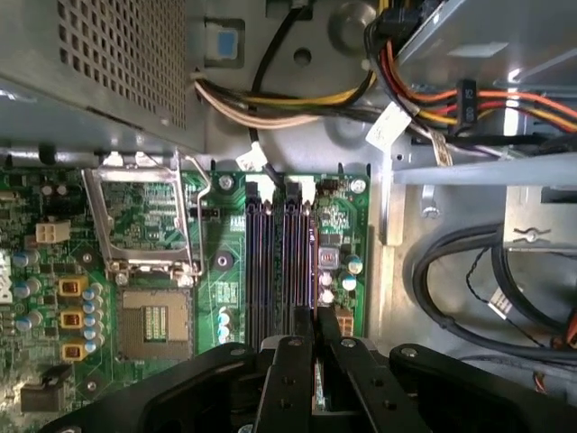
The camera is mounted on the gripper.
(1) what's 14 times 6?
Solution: 14 times 6 is 84.
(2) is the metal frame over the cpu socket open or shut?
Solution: Open, flipped up
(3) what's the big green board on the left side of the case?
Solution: It's a computer motherboard.
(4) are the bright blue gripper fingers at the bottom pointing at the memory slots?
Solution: The gripper is black, not blue
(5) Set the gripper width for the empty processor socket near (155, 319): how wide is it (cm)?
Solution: 3.8 centimetres.
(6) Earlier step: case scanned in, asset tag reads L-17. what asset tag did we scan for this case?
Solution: The asset tag was L-17.
